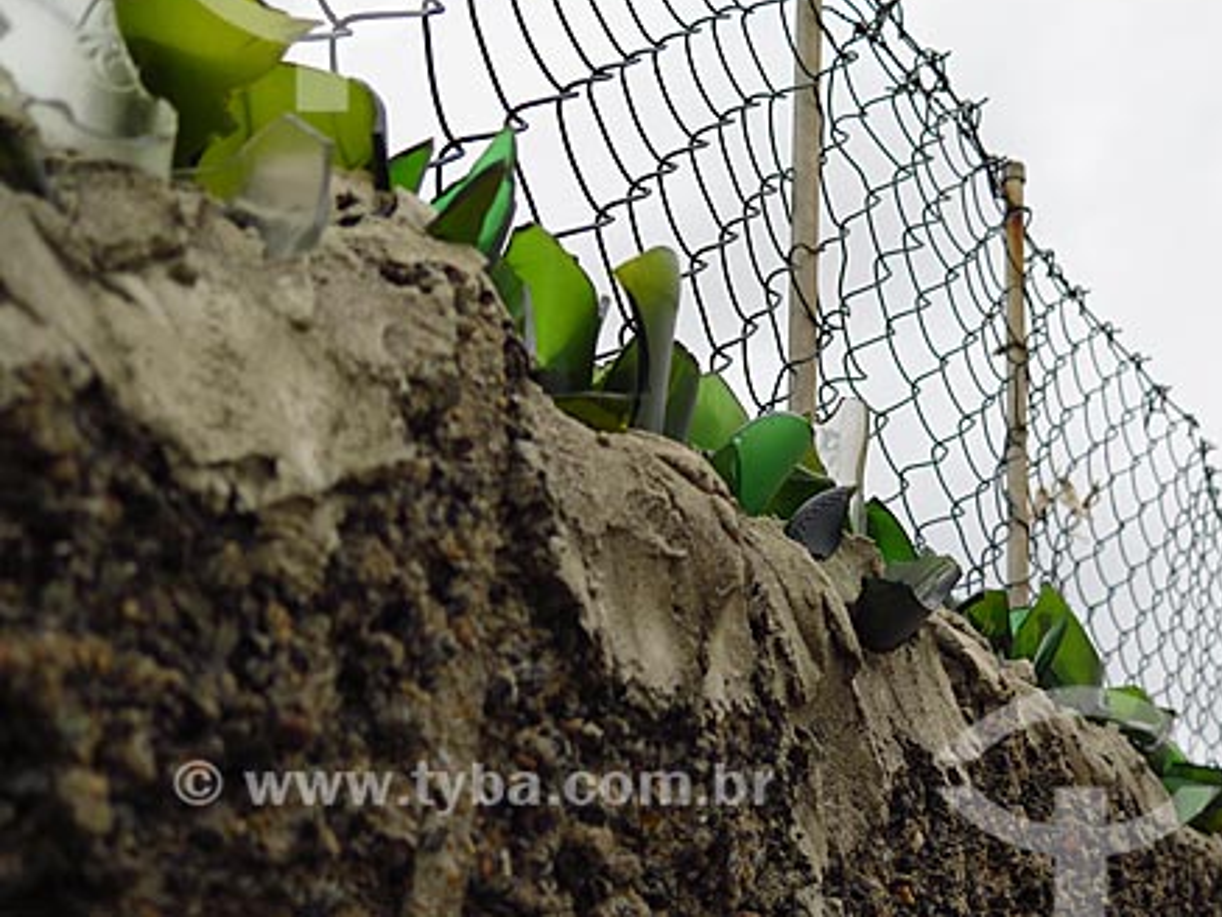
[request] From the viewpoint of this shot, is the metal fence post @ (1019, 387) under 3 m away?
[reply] No
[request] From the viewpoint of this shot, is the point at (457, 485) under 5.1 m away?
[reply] Yes
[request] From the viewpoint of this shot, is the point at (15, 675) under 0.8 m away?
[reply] No
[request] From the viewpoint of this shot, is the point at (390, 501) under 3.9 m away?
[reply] Yes
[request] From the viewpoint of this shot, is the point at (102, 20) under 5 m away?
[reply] Yes
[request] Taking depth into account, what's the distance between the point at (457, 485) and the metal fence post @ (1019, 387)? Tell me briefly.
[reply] Going straight from the point at (457, 485) to the metal fence post @ (1019, 387) covers 2.132 m.
